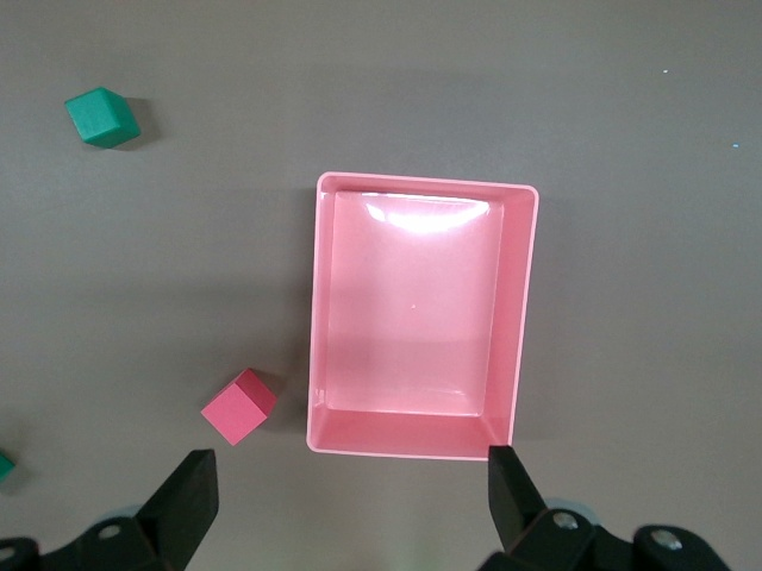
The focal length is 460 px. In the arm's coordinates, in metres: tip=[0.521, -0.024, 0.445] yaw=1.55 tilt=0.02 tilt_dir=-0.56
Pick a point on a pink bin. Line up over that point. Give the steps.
Pink bin: pixel (519, 317)
Spot straight below the gripper: (375, 287)
Offset right in the image ~ 0.167 m
Offset up in the image ~ -0.025 m
Image right, in the arm's axes = (cos(yaw), sin(yaw)) = (cos(1.55), sin(1.55)) = (0.021, 1.000)
Image up, in the arm's axes = (-sin(yaw), cos(yaw)) = (-1.000, 0.021)
Move = offset right * image right + offset up * image up = 0.167 * (0.021, 1.000) + (-0.025) * (-1.000, 0.021) = (0.029, 0.166) m
Target = tip + move = (0.521, -0.024) + (0.029, 0.166) = (0.550, 0.142) m
Distance to move = sqrt(0.029**2 + 0.166**2) = 0.169 m
Lined up to begin with (within 0.02 m)? 0.169 >= 0.02, so no
